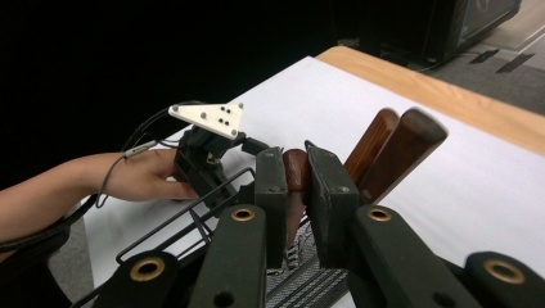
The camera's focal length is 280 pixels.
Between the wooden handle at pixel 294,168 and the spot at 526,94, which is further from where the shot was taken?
The spot at 526,94.
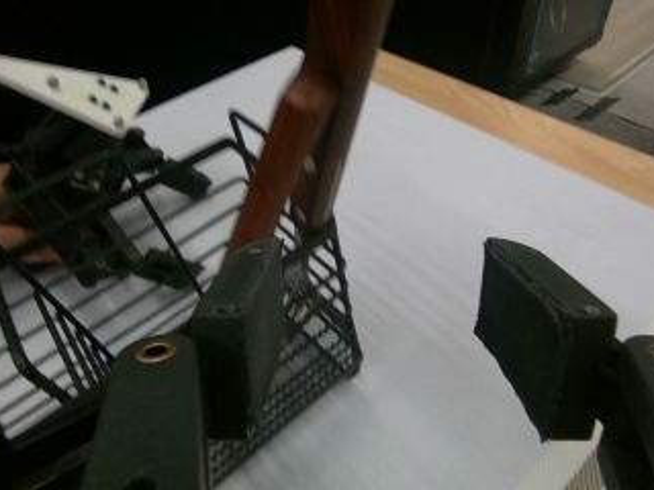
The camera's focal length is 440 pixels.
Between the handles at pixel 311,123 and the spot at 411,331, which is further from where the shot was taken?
The spot at 411,331.
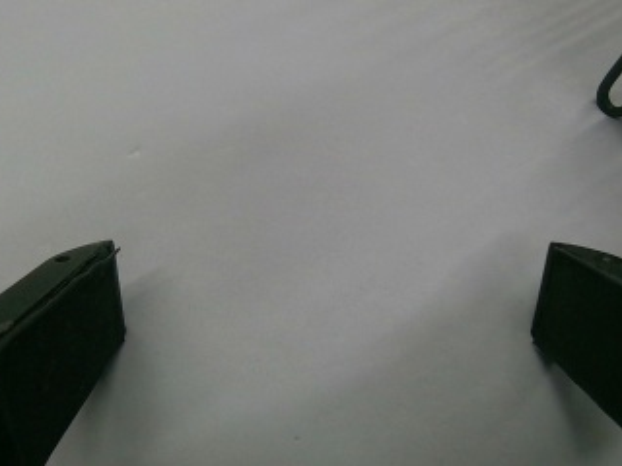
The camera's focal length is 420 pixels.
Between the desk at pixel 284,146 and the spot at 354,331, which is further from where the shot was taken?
The desk at pixel 284,146.
